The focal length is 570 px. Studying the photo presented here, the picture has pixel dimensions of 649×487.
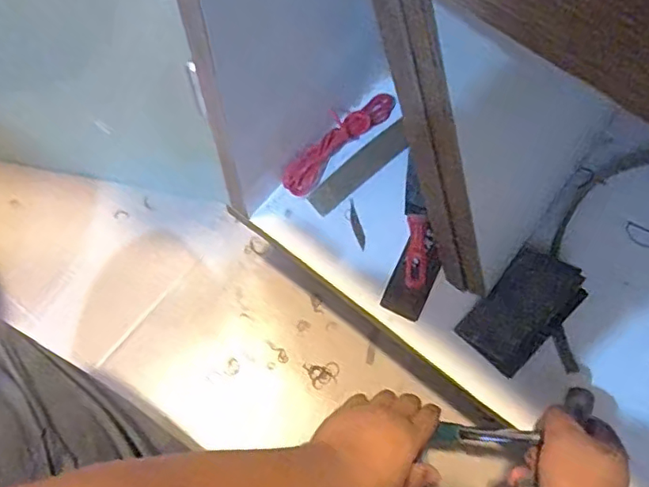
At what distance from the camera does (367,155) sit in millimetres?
611

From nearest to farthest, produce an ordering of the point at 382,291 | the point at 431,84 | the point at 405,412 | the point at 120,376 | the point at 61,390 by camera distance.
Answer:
1. the point at 431,84
2. the point at 61,390
3. the point at 405,412
4. the point at 382,291
5. the point at 120,376

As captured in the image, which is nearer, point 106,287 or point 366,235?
point 366,235

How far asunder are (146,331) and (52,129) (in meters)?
0.515

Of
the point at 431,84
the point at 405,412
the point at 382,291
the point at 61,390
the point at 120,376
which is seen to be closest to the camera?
the point at 431,84

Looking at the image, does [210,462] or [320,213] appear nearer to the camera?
[210,462]

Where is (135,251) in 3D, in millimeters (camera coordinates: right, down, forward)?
(-248, 10, 754)

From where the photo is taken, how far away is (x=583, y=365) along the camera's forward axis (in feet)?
1.864

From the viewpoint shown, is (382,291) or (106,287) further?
(106,287)

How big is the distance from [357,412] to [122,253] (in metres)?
0.400

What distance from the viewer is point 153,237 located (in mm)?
761

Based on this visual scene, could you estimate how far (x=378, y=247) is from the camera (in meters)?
0.602

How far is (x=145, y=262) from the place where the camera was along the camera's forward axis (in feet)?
2.460

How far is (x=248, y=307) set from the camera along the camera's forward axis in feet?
2.421

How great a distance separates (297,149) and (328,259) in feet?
0.420

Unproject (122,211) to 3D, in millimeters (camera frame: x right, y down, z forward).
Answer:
(-271, -43, 769)

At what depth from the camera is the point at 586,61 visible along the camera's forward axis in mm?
181

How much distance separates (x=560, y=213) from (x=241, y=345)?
1.331ft

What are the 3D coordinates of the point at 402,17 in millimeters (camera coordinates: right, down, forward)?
(46, -133, 337)

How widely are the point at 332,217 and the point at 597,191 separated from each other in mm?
298

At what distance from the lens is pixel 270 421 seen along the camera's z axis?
694 mm

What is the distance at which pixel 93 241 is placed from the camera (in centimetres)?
75.7

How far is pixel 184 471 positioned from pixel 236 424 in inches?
12.89
